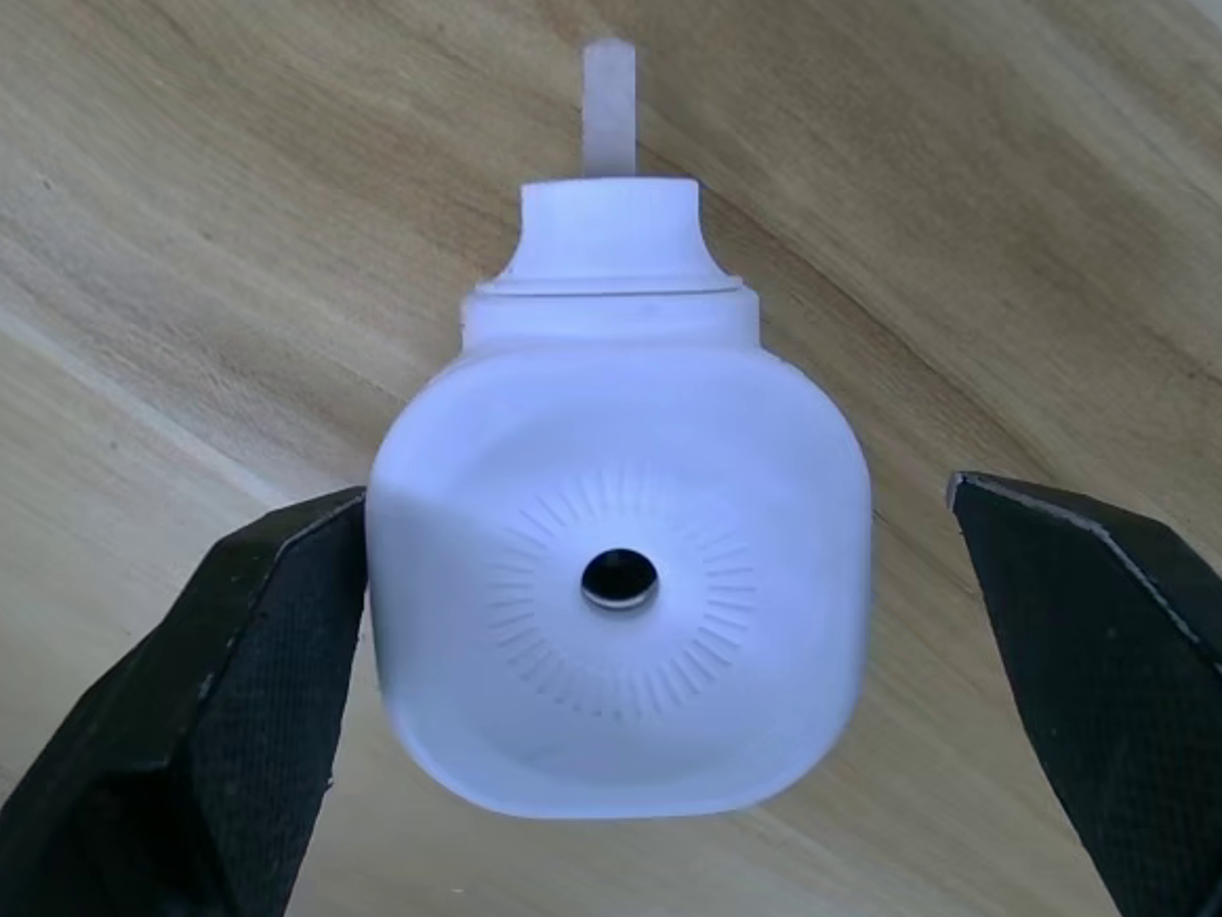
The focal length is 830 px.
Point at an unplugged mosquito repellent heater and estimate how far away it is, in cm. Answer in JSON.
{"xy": [621, 581], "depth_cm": 9.0}
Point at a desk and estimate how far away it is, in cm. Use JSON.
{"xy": [1025, 192], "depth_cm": 11.8}
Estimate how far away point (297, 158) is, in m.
0.113
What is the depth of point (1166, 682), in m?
0.064
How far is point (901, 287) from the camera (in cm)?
12.0
